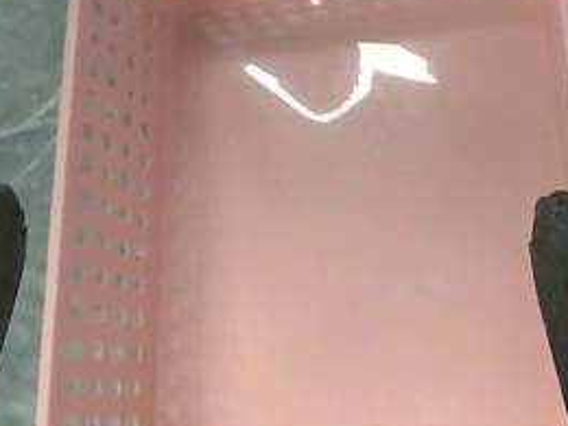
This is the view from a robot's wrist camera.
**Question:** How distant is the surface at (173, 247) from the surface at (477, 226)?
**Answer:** Approximately 14.5 centimetres

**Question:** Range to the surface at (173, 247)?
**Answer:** Approximately 42.1 centimetres

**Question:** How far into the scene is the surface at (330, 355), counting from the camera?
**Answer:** Approximately 38.7 centimetres

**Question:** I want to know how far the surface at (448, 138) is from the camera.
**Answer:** Approximately 38.8 centimetres

